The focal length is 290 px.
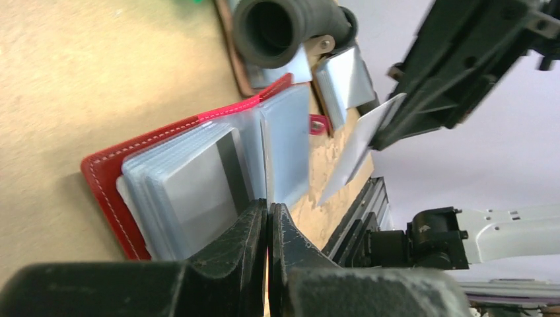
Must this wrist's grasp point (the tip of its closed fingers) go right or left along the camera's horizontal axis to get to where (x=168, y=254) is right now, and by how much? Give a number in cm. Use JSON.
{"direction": "left", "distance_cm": 4.5}

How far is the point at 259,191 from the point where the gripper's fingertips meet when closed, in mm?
33

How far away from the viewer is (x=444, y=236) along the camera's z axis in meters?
0.40

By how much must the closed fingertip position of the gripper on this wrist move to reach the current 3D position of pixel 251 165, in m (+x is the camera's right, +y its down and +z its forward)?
(-0.012, -0.021, 0.023)

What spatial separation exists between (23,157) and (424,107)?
235 mm

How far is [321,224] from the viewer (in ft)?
1.17

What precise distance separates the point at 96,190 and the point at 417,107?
7.83 inches

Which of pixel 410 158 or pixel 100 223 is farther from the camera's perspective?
pixel 410 158

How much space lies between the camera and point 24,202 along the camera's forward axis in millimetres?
108

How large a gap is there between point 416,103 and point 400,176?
563mm

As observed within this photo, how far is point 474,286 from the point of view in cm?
67.8

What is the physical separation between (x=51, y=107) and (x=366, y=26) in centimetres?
69.4

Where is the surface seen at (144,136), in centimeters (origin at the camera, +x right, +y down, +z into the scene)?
(-6.4, -1.1, 13.2)

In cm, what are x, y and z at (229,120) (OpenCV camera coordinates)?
(-3.0, -2.2, 15.9)

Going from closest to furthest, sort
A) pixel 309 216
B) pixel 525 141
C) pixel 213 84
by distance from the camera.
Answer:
pixel 213 84 → pixel 309 216 → pixel 525 141

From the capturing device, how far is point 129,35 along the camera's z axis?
0.523ft

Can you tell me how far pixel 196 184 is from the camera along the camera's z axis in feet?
0.43

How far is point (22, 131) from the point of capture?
110 mm

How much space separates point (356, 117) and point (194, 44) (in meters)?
0.47

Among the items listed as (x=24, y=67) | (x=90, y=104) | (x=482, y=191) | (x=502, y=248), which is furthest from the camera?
(x=482, y=191)

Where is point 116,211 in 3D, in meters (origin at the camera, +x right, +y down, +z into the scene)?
(-0.074, 0.023, 0.125)

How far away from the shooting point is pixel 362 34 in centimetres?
68.2

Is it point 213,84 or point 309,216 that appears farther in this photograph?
point 309,216

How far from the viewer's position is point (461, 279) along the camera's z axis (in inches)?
27.94

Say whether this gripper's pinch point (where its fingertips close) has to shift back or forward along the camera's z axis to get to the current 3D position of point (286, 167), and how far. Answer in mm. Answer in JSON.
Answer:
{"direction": "forward", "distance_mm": 54}

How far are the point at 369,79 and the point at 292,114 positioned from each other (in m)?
0.33

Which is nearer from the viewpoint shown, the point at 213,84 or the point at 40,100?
the point at 40,100
